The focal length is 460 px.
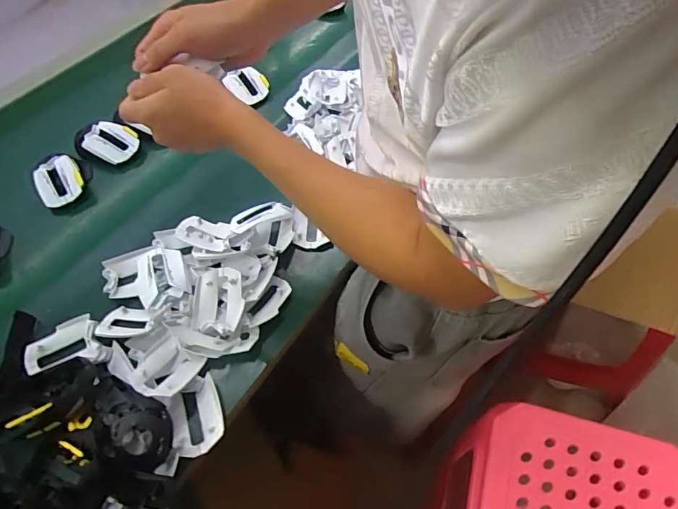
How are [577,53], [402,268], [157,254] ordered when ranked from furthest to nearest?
[157,254] > [402,268] > [577,53]

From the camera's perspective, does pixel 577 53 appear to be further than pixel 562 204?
No

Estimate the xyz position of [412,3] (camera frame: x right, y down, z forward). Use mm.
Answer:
(33, -112, 206)

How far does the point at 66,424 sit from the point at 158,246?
0.741 feet

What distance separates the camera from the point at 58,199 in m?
0.644

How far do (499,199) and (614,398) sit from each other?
1106 mm

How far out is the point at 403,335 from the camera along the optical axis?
46.7 cm

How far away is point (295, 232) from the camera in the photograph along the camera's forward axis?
60.9 centimetres

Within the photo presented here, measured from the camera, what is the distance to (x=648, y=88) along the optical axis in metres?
0.138

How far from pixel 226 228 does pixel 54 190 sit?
0.254m

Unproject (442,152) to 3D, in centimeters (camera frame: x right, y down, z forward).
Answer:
(5.1, -5.1, 23.0)

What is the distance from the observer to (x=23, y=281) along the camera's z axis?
24.26 inches

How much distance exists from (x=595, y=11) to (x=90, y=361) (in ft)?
1.744

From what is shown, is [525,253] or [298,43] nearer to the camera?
[525,253]

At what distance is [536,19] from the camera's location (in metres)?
0.138

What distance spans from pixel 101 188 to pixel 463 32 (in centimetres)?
66.4

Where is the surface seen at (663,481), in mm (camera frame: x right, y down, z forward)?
(445, 312, 638)

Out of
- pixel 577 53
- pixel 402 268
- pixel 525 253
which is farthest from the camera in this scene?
pixel 402 268

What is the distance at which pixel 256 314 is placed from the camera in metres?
0.535

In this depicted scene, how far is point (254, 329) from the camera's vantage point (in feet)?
1.728

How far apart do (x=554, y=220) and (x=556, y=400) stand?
1085 millimetres

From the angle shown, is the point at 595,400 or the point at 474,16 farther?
the point at 595,400

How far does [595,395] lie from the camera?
1103 mm
